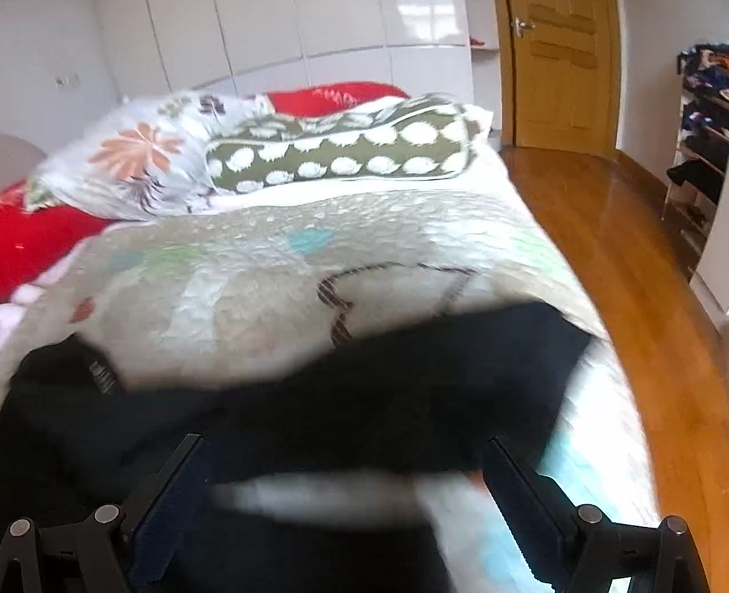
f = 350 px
Question: What depth would a depth sensor at the camera report for the spot at column 276, row 329? A rough figure will do.
Answer: 262 millimeters

Question: Can you tell how far the spot at column 466, row 66 is from the camera? A rough figure will do.
Answer: 1513 millimeters

Question: Range to the spot at column 284, row 377? A rough figure will do.
Answer: 222 millimeters

Question: Say the depth of the spot at column 69, row 245. A rough figure will do.
Answer: 520 millimeters

